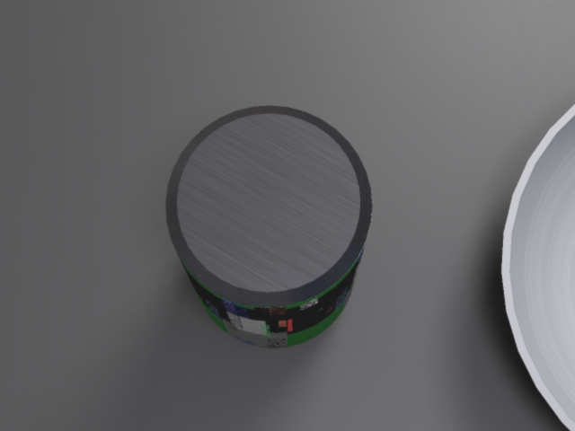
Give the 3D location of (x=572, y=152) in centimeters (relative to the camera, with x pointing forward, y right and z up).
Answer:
(49.0, 11.4, 2.5)

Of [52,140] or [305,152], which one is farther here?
[52,140]

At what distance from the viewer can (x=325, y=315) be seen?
0.45m

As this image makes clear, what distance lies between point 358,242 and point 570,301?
143mm

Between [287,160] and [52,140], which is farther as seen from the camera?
[52,140]

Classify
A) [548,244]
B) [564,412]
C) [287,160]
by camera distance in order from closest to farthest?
[287,160] < [564,412] < [548,244]

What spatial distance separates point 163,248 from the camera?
50.9 centimetres

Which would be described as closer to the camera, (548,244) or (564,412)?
(564,412)

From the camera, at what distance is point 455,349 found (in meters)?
0.50

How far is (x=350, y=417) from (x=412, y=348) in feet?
0.12

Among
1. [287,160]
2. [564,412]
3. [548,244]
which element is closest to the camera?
[287,160]

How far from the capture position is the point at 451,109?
52.1 cm

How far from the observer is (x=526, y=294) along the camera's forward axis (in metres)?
0.48

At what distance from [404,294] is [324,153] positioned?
0.13 meters

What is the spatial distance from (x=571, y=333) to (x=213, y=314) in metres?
0.14

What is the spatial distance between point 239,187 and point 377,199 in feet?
0.44

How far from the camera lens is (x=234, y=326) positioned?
45.3 centimetres

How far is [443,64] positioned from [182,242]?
18.7 centimetres

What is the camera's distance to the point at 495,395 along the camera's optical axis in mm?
495

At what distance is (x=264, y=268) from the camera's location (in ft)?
1.26

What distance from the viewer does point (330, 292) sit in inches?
15.64

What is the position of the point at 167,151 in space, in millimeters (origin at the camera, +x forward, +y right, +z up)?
(518, -51, 27)

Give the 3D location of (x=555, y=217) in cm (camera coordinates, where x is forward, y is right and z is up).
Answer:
(49.3, 10.8, -0.1)
